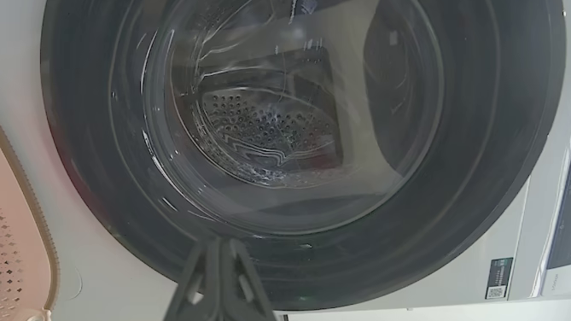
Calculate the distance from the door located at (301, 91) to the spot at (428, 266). distance from the door located at (301, 91) to the spot at (428, 266) is roughly 22 centimeters
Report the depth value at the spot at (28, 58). The spot at (28, 58) sits 38 centimeters from the camera.
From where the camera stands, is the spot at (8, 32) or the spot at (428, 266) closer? In the comparison between the spot at (8, 32) and the spot at (428, 266), the closer to the camera is the spot at (8, 32).
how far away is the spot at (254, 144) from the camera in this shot The range from the camera to the spot at (254, 144) is 46 centimeters.
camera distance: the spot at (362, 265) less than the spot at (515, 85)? nope
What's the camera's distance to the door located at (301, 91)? From where the picture was taken, the door located at (301, 91) is about 44 centimeters away.
